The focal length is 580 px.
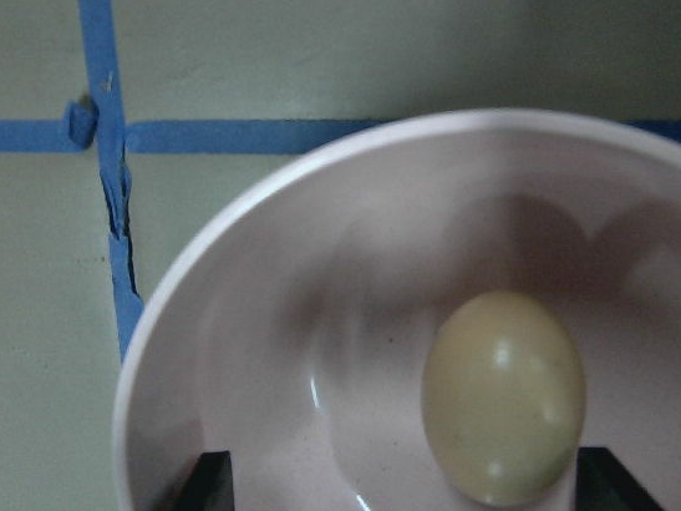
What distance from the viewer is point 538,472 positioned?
0.468ft

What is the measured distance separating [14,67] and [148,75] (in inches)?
1.65

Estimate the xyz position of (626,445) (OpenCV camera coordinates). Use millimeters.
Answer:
(81, 53, 159)

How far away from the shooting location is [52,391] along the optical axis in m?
0.202

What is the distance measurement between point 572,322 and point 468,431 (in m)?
0.044

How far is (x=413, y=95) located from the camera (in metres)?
0.160

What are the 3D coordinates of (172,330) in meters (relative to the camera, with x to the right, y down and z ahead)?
(-0.036, 0.016, 0.125)

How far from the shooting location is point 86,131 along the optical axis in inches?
6.87

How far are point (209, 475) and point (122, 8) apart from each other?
0.421 ft

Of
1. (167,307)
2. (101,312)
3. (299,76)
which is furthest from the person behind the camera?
(101,312)

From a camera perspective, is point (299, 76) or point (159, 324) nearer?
point (159, 324)

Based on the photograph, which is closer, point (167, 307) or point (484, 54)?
point (167, 307)

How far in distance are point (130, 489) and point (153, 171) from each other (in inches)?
3.61

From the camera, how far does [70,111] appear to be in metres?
0.170

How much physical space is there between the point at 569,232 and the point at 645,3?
2.44 inches

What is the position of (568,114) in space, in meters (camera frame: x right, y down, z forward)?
(0.062, -0.039, 0.156)

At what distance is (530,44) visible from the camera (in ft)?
0.499

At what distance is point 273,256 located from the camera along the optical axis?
0.474 ft

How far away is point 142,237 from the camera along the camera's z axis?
0.182 meters

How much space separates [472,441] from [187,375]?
0.238 feet

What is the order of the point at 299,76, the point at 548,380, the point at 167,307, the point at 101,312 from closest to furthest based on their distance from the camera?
1. the point at 167,307
2. the point at 548,380
3. the point at 299,76
4. the point at 101,312

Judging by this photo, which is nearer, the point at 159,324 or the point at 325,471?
the point at 159,324

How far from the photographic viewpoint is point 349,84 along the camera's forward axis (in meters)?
0.161
